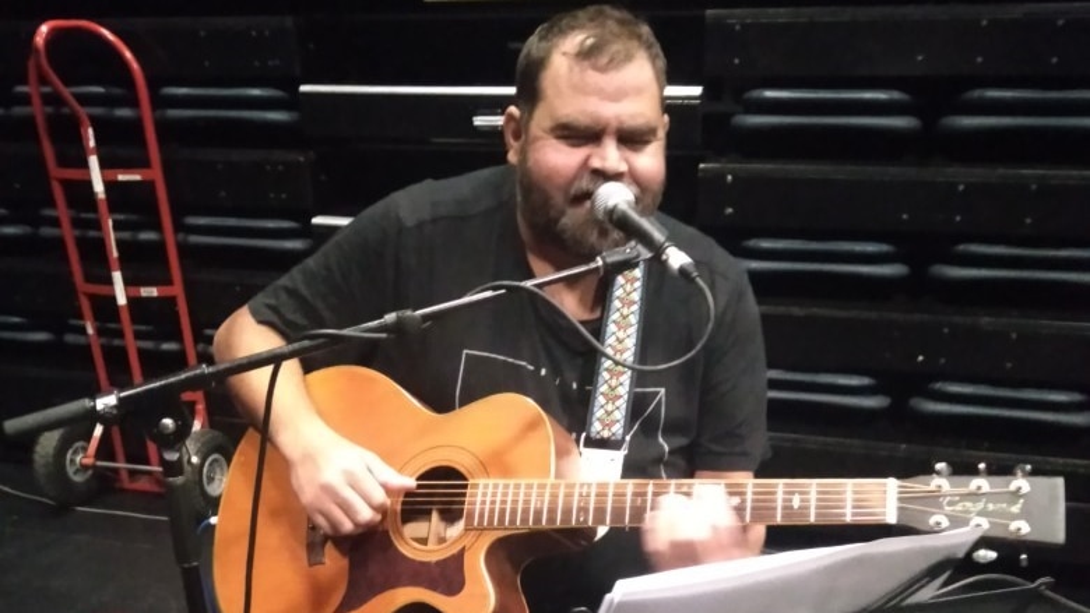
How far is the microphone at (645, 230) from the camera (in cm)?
99.4
